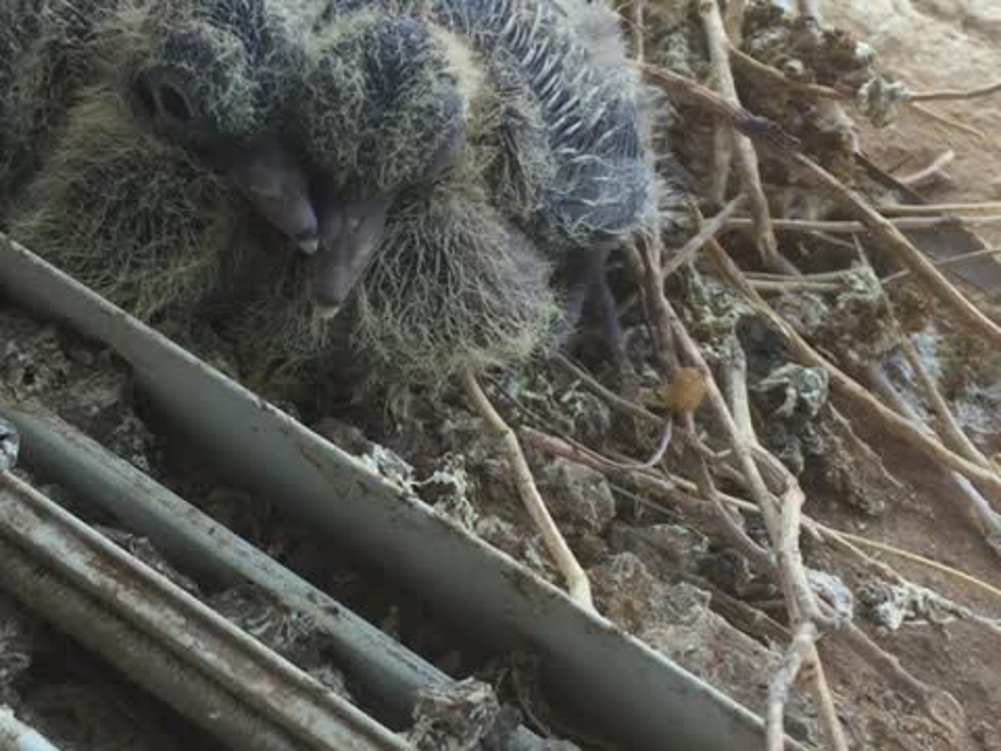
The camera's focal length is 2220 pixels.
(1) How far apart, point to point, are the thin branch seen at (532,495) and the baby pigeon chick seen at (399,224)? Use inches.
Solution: 2.9 in
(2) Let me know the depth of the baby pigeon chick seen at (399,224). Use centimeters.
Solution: 53.8 cm
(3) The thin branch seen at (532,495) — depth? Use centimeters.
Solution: 52.5 cm
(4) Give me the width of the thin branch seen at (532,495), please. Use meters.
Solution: 0.004 m
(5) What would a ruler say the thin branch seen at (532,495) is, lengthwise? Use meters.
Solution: 0.063 m
